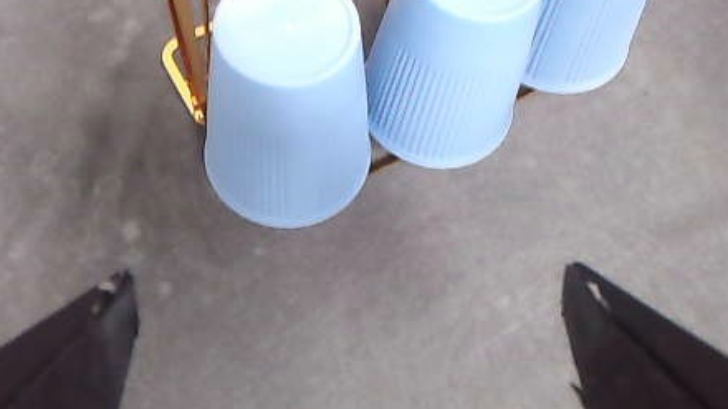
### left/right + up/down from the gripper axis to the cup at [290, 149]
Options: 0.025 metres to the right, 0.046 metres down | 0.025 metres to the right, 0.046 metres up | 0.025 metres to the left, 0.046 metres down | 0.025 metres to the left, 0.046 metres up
0.025 metres to the left, 0.046 metres down

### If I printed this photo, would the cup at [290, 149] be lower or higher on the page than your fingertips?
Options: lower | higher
higher

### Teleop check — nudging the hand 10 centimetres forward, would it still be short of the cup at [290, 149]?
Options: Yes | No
Yes

